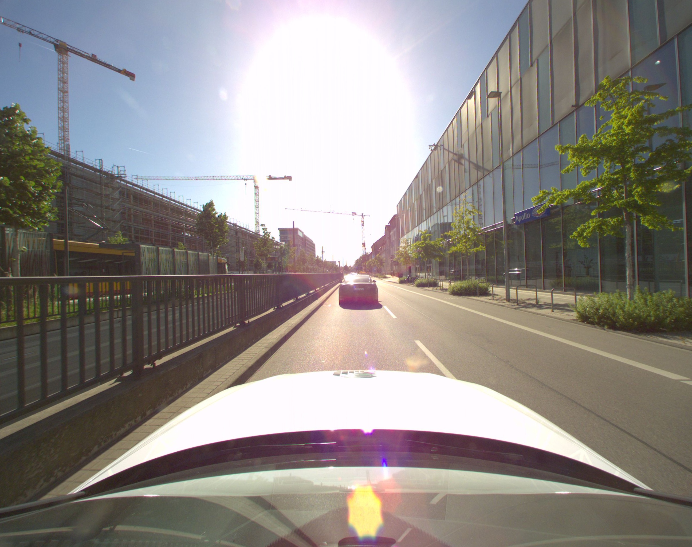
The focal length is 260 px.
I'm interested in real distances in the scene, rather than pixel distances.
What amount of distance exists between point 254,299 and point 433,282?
910 inches

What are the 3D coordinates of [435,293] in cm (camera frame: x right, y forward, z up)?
(591, 1808, -151)

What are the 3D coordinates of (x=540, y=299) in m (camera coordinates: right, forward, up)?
(9.17, 12.51, -1.31)

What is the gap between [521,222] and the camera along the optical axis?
1665cm

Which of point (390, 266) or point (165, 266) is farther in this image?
point (390, 266)

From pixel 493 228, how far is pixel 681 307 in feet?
49.2

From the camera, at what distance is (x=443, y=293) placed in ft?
59.6

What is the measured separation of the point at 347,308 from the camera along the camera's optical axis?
11.3 meters

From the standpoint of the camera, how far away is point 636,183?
759 centimetres

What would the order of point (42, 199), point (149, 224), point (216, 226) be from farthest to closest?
point (149, 224) > point (216, 226) > point (42, 199)

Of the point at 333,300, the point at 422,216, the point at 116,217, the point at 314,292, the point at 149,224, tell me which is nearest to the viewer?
the point at 314,292

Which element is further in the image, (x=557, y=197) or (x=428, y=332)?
(x=557, y=197)

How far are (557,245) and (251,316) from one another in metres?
20.1

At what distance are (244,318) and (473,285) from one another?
48.5 ft

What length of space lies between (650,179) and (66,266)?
63.7ft

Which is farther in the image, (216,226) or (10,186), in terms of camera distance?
(216,226)

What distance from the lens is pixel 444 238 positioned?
31.7 m

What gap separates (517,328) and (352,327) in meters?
4.41

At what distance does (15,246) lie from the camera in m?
7.97

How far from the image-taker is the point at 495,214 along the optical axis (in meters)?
20.2

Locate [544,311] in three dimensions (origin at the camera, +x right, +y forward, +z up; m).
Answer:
(7.01, 9.37, -1.42)

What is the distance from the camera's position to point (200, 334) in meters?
3.72

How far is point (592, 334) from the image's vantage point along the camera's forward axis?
6225mm
